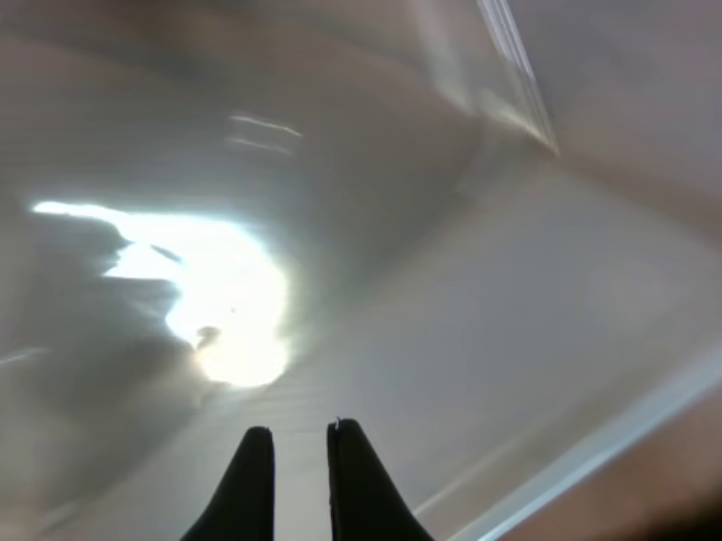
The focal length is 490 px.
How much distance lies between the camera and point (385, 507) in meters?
0.062

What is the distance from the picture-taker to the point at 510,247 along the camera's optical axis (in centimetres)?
22.4

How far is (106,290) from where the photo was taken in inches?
6.34

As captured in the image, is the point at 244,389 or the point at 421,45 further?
the point at 244,389

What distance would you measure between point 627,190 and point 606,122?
0.041 m

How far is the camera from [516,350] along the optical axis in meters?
0.265

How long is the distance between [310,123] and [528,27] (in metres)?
0.084

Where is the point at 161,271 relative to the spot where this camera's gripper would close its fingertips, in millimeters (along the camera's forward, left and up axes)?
(70, 61, 34)

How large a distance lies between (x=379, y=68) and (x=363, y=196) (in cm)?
4.5

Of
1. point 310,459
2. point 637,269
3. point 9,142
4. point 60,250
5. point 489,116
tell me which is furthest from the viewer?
point 637,269

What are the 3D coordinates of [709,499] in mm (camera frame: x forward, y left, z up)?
(434, -294, -195)

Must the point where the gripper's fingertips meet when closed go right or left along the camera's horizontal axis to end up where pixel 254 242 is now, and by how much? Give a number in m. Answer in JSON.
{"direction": "left", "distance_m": 0.030}

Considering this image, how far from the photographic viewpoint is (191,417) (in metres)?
0.204

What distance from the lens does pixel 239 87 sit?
0.478ft

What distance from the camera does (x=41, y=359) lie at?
164mm

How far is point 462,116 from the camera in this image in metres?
0.181

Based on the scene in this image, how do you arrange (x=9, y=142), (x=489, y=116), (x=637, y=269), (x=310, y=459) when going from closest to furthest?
(x=9, y=142) → (x=489, y=116) → (x=310, y=459) → (x=637, y=269)

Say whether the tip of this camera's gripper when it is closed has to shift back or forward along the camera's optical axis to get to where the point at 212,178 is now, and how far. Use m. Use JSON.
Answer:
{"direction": "forward", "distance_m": 0.061}

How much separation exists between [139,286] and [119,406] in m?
0.057

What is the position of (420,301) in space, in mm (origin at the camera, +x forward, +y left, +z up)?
(220, -26, -14)

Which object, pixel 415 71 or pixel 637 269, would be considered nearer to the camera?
pixel 415 71

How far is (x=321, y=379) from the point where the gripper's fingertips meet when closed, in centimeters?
12.8

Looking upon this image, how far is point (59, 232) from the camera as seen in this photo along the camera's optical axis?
0.146m

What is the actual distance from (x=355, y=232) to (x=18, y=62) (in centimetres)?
11.7

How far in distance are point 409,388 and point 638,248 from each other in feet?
0.452

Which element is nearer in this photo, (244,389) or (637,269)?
(244,389)

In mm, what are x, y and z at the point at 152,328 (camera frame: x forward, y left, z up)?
(175, 77, -21)
